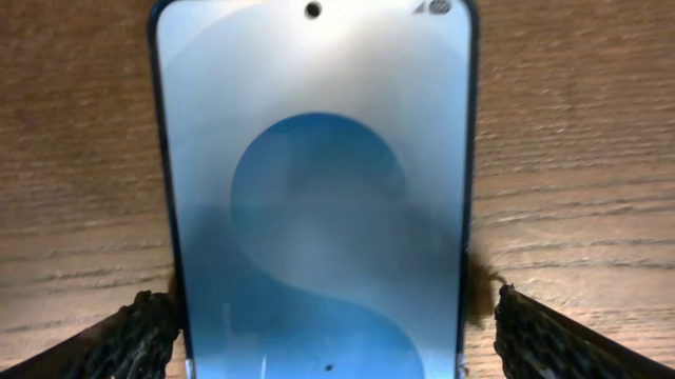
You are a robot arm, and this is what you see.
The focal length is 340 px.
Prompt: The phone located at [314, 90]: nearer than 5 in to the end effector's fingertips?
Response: yes

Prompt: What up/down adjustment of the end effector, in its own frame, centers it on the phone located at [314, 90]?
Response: up: 2.2 in

